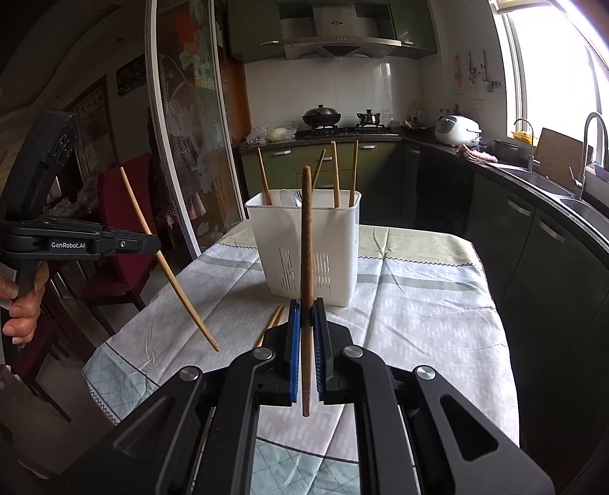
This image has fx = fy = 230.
- What's the depth of the spot at pixel [441, 348] in this frame?
- 24.8 centimeters
- Depth order question: does the spot at pixel [222, 278] come after the darker chopstick at [306, 244] going away from the camera?
- Yes
- Which of the spot at pixel [345, 164] and the spot at pixel [471, 129] is the camera farther from?
- The spot at pixel [345, 164]
- Tell me how far into the scene the spot at pixel [208, 106] sits, measured from the camera.
- 112.7 centimeters
- How far is the spot at pixel [275, 393] from me, looking through this camera?
- 6.3 centimeters
- From where this photo was taken, how far away is the spot at pixel [286, 176]?
- 176.9 centimeters
